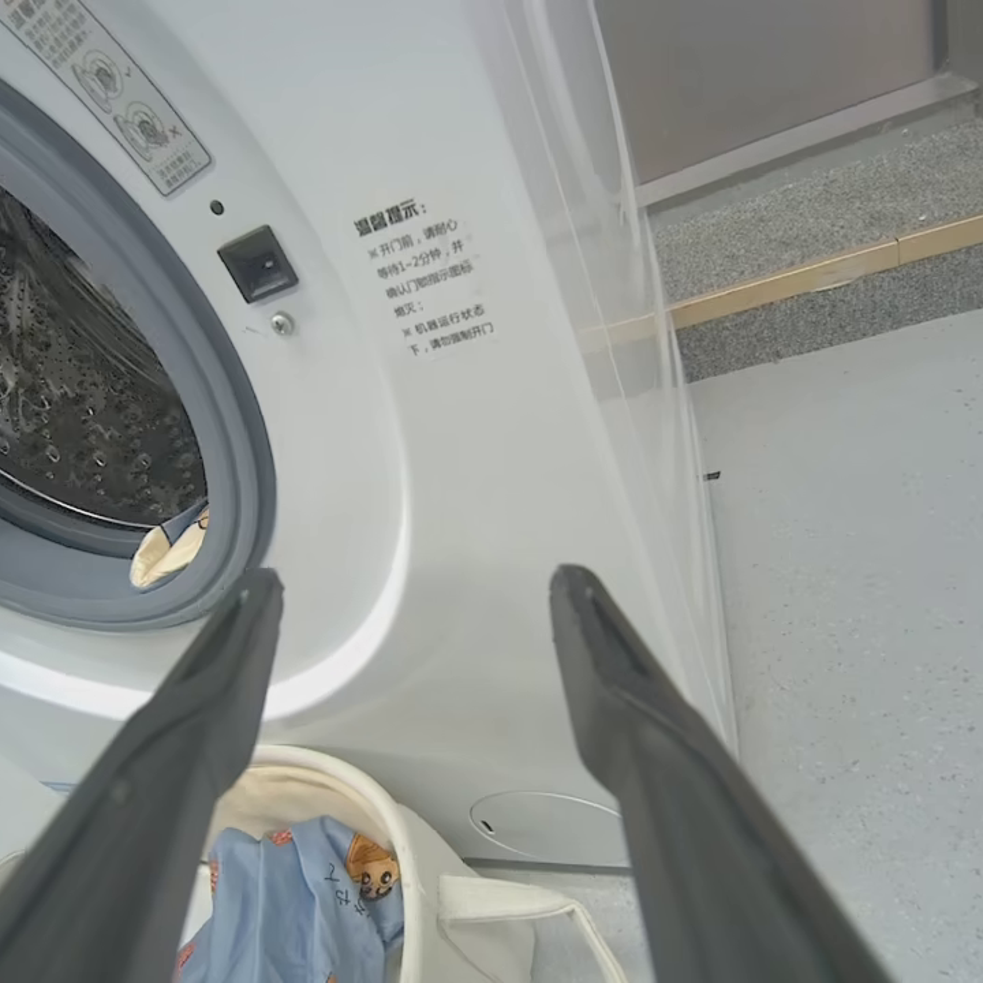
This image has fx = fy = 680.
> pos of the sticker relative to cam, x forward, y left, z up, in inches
(7.9, 0.0, 2.9)
